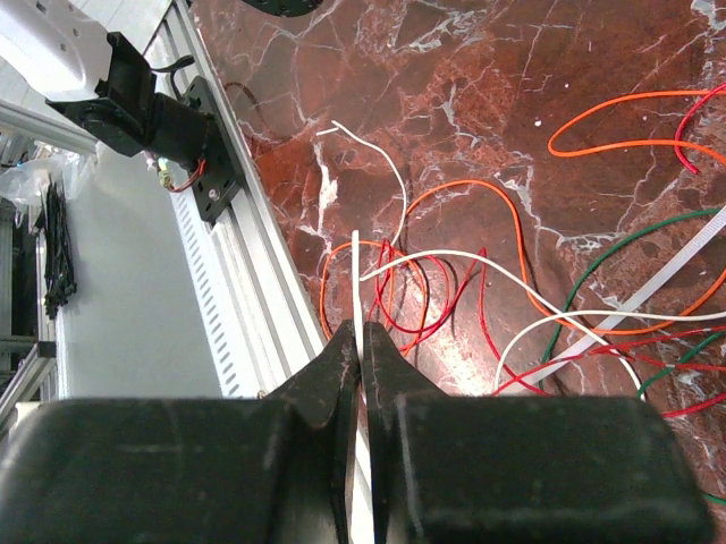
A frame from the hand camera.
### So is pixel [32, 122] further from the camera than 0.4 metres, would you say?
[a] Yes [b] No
a

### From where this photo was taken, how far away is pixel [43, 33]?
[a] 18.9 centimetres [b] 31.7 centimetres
b

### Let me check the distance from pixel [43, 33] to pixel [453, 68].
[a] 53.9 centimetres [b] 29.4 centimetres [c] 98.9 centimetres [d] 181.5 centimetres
b

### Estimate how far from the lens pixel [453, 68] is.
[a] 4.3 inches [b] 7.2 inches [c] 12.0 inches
c

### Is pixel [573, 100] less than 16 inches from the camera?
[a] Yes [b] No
a

